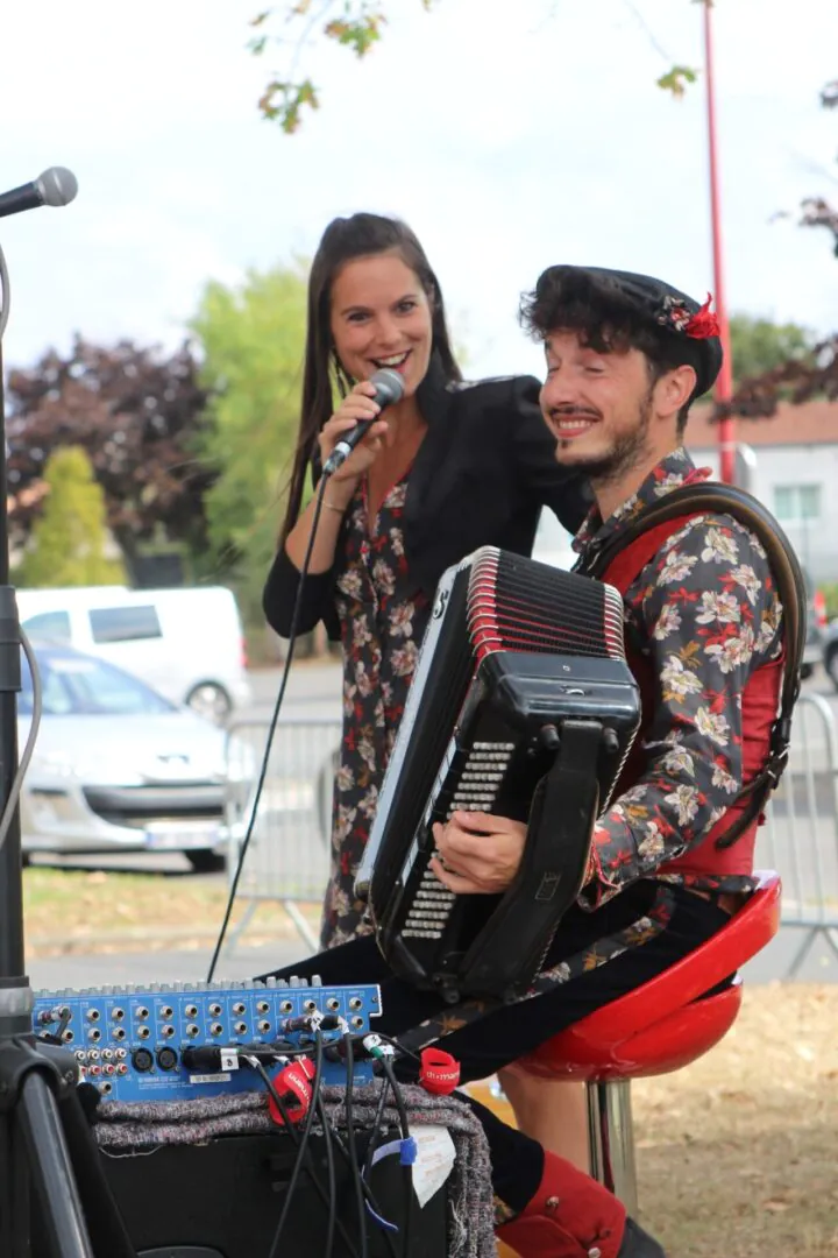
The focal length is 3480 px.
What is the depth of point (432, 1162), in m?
5.013
